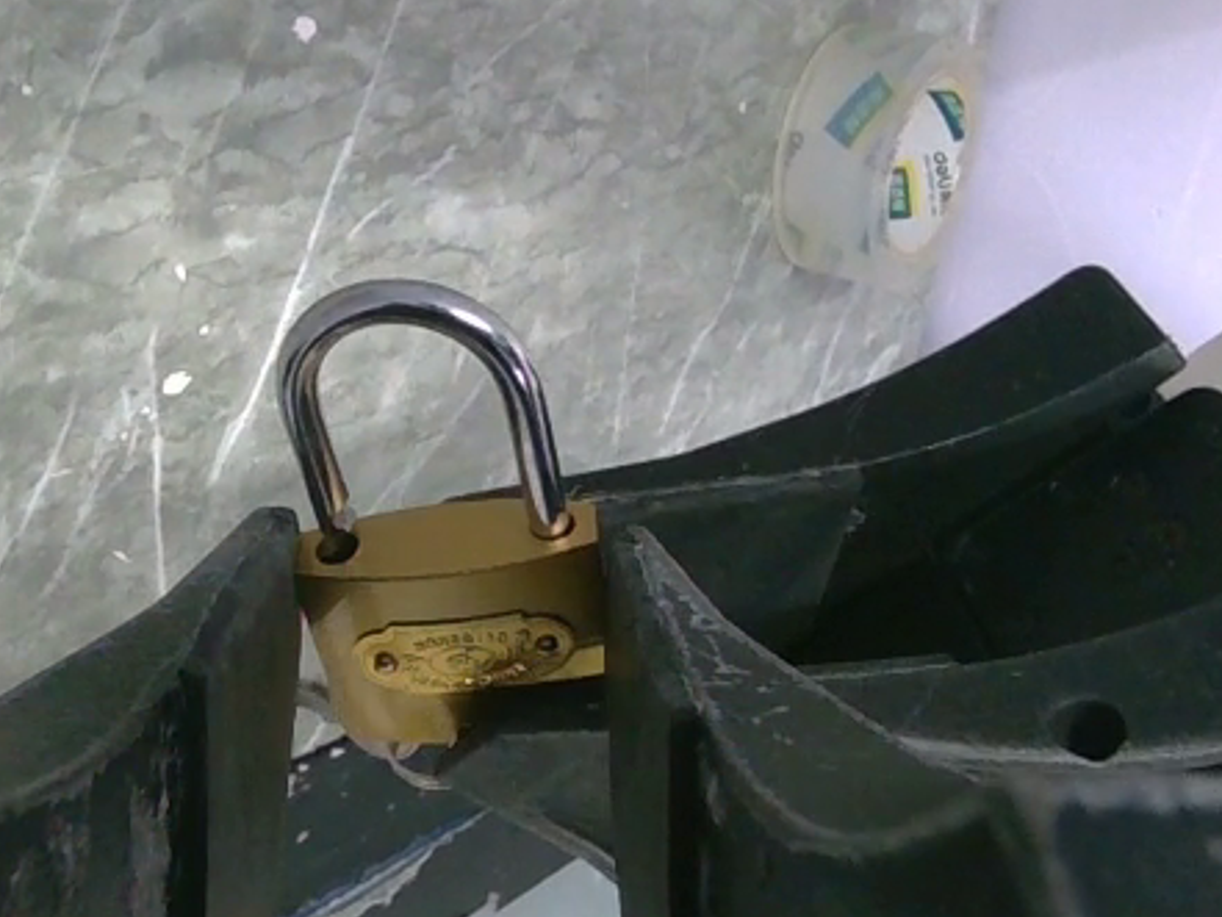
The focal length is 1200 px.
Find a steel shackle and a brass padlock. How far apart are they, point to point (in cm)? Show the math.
Steel shackle: at (414, 303), depth ~ 12.4 cm
Brass padlock: at (444, 588), depth ~ 13.5 cm
Gap across the image ~ 3.1 cm
Depth gap = 13.5 - 12.4 = 1.1 cm
Total distance = sqrt(gap across the image**2 + depth gap**2) = sqrt(3.1**2 + 1.1**2) = 3.3 cm
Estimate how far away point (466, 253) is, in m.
0.37
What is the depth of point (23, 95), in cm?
25.0
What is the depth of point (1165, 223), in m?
0.66
